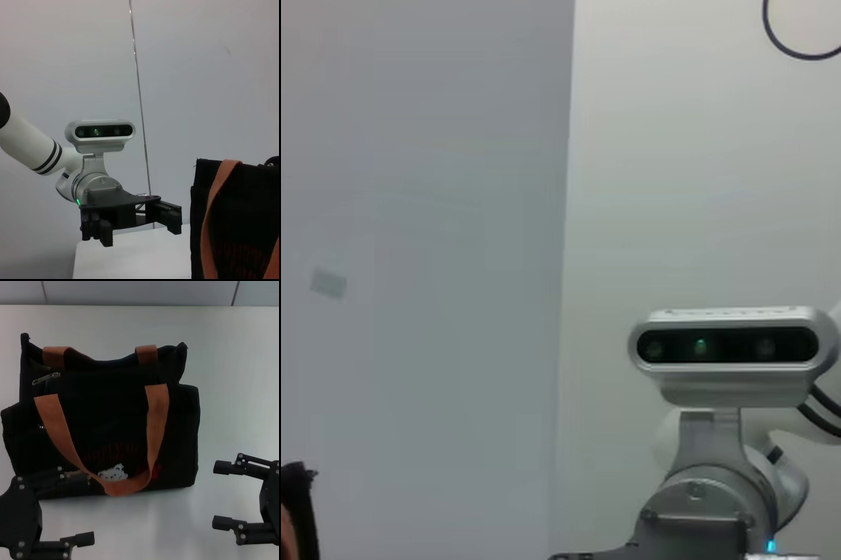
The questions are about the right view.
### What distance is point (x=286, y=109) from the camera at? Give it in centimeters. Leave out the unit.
79

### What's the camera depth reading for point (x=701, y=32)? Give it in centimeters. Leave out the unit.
187

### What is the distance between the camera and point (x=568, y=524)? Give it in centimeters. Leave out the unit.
182

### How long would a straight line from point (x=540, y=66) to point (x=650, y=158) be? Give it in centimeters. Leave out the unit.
106

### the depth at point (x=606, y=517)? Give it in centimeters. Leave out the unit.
183

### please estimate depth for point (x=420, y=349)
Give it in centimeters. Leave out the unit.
79

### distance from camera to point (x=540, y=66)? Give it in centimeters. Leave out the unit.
80

